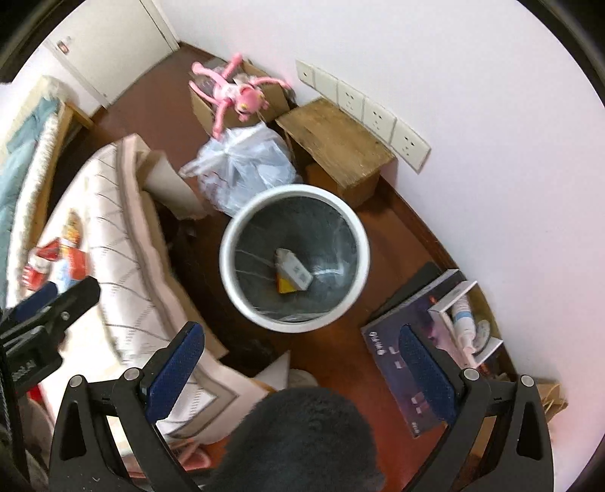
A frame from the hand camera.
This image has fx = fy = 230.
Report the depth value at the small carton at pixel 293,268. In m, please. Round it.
Approximately 0.58m
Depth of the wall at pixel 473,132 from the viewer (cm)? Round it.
Approximately 24cm
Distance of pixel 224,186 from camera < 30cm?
No
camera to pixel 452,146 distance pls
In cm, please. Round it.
Approximately 30cm
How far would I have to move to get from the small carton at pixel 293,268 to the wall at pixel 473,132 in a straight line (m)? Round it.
Approximately 0.49m
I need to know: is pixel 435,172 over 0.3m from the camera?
Yes
